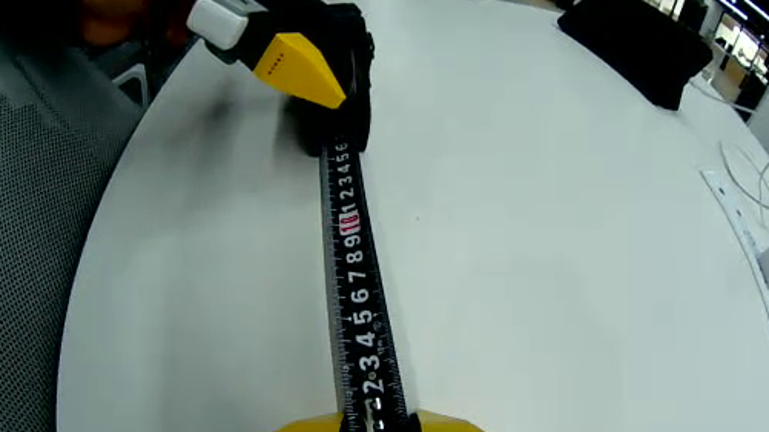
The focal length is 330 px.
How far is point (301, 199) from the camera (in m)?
0.182
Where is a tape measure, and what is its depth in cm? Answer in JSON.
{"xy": [366, 363], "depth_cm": 12.3}
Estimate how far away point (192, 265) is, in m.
0.163
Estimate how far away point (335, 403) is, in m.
0.128
